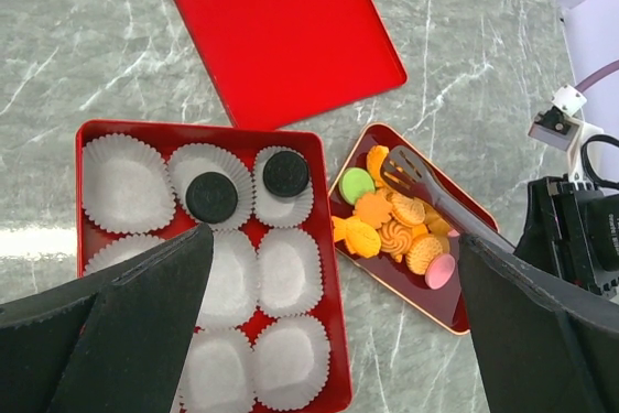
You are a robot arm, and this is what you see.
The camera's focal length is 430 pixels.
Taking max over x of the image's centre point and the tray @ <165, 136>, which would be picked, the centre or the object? the centre
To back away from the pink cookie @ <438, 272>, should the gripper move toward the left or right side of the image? left
